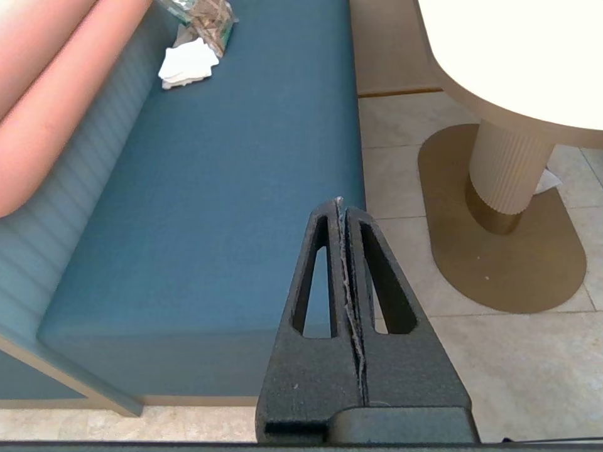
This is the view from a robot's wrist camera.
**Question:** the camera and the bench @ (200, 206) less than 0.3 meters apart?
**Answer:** no

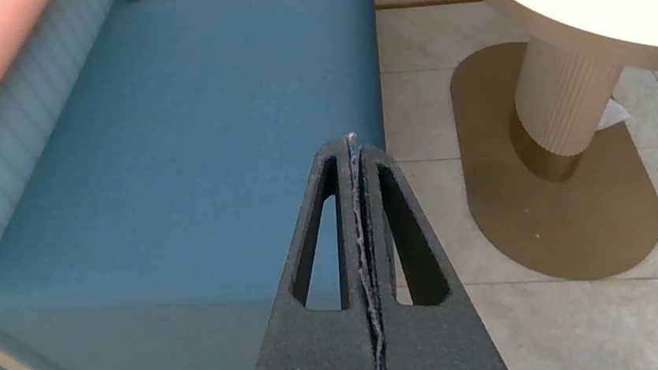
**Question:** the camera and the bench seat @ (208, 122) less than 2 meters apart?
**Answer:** yes

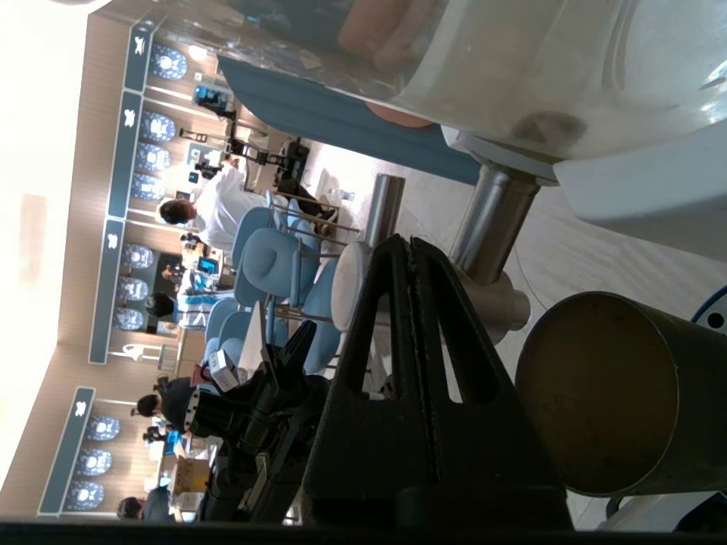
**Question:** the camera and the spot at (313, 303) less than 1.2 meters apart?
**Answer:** no

